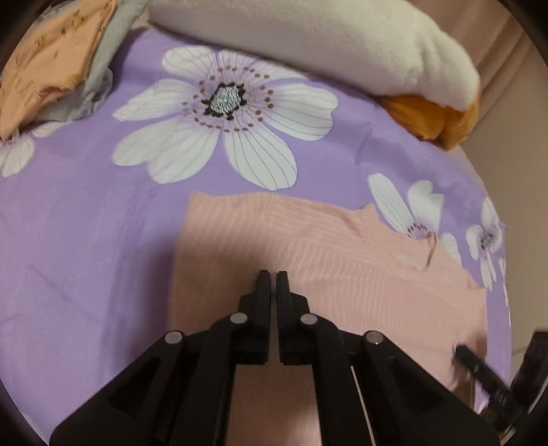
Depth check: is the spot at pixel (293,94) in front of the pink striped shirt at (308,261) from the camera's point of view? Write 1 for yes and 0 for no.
0
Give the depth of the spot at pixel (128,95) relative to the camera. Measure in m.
about 0.175 metres
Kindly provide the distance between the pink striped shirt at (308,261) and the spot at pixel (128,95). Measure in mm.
about 274 millimetres
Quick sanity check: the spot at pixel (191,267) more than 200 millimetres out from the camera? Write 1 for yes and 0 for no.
0
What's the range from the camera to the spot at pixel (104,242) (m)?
about 0.105 metres
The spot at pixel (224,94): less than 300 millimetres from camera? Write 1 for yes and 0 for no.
1
